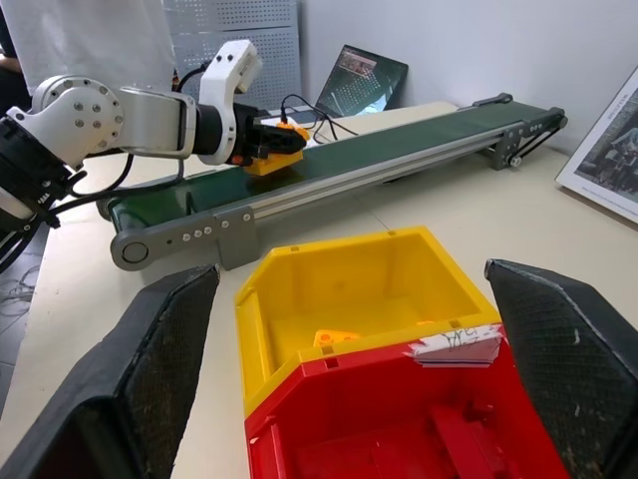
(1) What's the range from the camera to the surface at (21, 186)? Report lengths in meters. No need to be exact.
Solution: 0.29 m.
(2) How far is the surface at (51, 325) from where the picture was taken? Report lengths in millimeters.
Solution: 370 mm.
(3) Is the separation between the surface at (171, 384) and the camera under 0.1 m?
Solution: Yes.
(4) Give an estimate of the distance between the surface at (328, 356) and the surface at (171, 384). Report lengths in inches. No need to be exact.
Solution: 7 in.
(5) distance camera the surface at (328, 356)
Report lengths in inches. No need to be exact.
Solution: 9 in.
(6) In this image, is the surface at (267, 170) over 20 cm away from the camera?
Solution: Yes.
